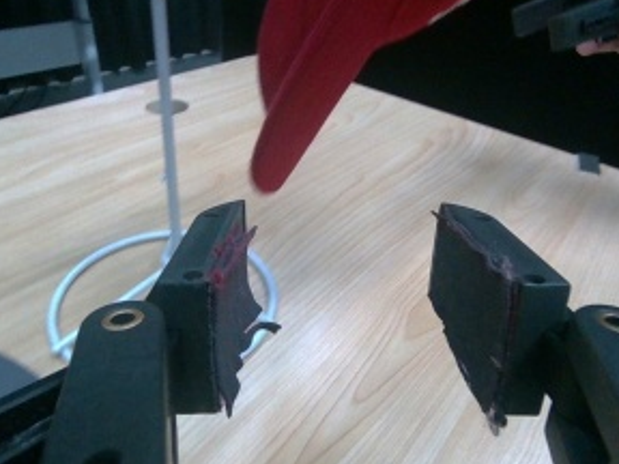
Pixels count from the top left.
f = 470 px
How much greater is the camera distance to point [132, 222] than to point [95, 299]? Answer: 67 millimeters
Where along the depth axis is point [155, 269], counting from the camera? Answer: 317 millimeters
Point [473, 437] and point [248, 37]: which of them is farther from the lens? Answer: point [248, 37]
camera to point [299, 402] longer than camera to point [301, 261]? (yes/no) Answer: no
